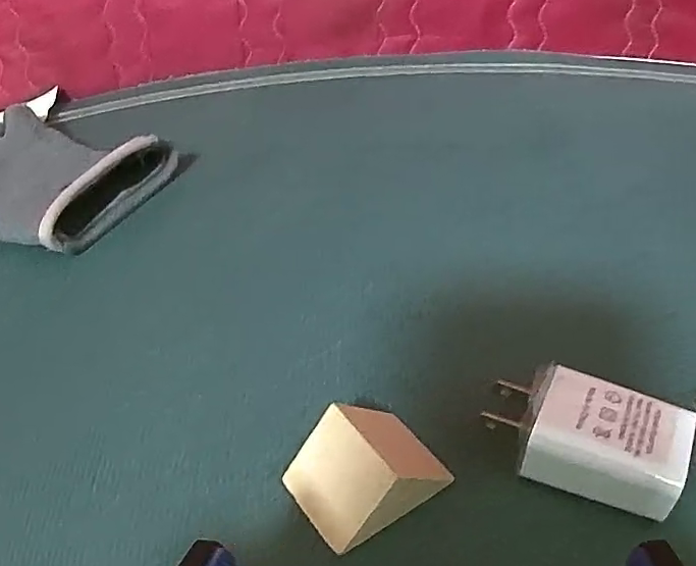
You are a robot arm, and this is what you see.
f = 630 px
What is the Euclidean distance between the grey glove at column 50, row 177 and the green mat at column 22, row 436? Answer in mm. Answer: 162 mm
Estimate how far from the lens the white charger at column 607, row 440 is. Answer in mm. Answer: 144 mm
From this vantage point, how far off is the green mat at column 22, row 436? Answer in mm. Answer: 191 mm
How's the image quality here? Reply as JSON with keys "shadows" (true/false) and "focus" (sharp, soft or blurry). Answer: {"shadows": true, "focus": "soft"}
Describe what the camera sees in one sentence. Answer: A dark green surface holds a wooden wedge, a white plug-in charger and a grey fabric item like a glove, with red quilted fabric behind it.
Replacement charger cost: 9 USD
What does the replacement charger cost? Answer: 9 USD
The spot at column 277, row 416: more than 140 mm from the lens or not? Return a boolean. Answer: true
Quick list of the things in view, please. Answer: wooden wedge, white charger, grey glove-like item, green surface, red quilted fabric, dark gripper tips
